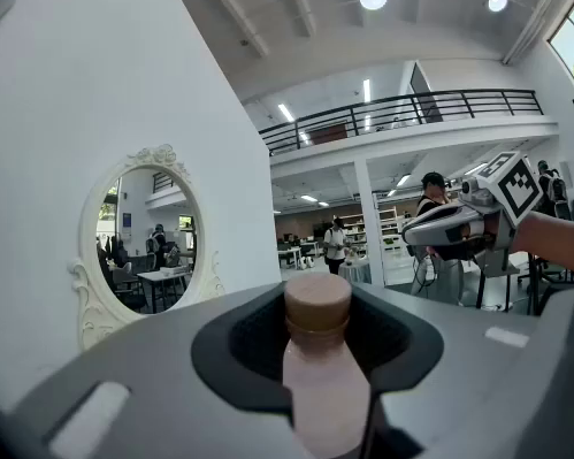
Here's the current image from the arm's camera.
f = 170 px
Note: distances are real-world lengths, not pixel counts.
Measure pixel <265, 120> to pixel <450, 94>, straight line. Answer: It's about 5.06 metres.
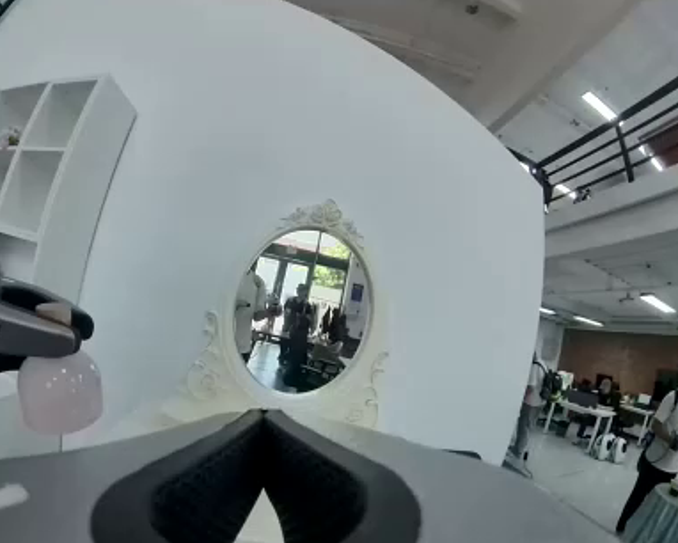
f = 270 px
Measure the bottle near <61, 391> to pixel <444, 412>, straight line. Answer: It's about 1.14 metres.
